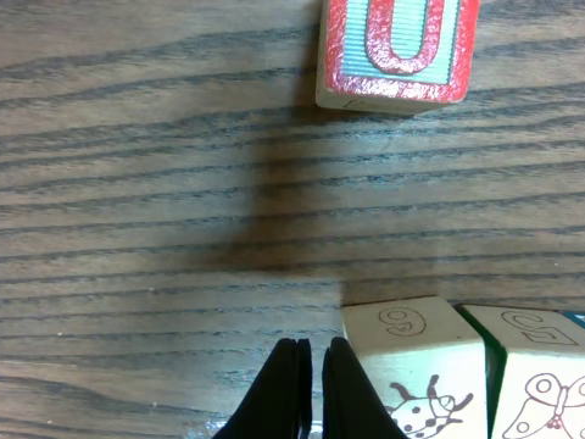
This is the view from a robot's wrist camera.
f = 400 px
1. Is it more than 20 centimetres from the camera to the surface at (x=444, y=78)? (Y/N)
N.
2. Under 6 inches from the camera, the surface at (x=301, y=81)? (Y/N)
Y.
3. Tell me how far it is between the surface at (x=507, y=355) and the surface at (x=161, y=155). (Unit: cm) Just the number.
10.4
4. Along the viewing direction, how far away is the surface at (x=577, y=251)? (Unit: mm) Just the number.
116
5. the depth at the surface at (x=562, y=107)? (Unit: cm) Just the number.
11.0
